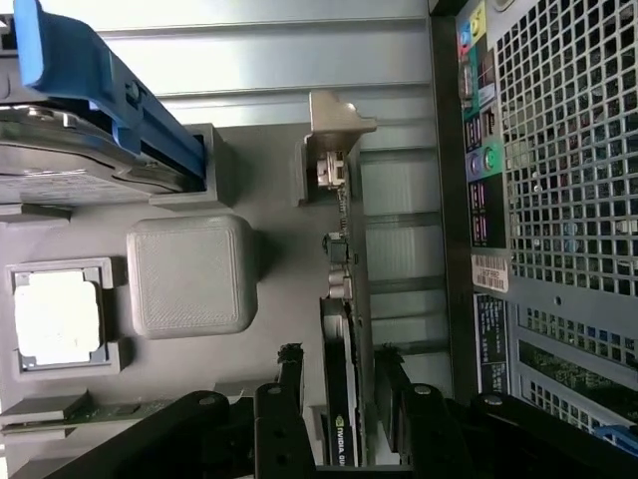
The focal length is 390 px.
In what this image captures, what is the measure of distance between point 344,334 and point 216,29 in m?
0.196

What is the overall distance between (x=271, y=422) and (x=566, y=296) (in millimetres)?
124

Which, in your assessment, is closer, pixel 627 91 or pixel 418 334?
pixel 627 91

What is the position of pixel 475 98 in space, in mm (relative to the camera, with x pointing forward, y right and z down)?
(209, 84, -78)

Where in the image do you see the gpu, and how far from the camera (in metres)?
(343, 289), 0.161 metres

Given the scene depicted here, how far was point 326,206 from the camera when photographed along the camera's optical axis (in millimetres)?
234

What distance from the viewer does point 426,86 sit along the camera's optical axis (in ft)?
0.787

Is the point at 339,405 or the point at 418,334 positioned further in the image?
the point at 418,334

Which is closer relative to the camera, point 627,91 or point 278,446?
point 278,446

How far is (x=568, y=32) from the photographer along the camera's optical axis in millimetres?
139

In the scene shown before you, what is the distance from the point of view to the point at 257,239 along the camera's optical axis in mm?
233

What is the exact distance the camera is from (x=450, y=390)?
24.4 cm

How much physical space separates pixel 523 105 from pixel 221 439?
17.3cm

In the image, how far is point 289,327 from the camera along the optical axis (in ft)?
0.772

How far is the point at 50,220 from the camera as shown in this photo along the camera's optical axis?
0.220 m

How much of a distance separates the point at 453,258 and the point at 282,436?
0.170 meters

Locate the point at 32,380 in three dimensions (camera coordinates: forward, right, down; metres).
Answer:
(0.224, -0.165, 0.079)

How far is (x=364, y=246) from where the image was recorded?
23.8 centimetres
